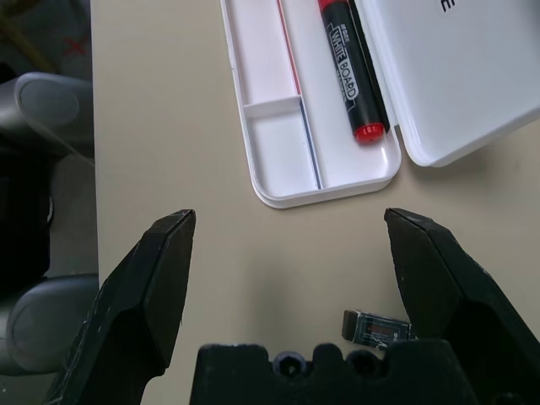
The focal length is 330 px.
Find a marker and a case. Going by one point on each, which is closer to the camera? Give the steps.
Marker: at (353, 75), depth ≈ 19.8 cm
Case: at (456, 63), depth ≈ 15.6 cm
Depths: 15.6 < 19.8
Closer to the camera: case
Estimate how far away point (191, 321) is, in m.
0.186
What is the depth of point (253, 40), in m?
0.220
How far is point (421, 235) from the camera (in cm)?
9.9
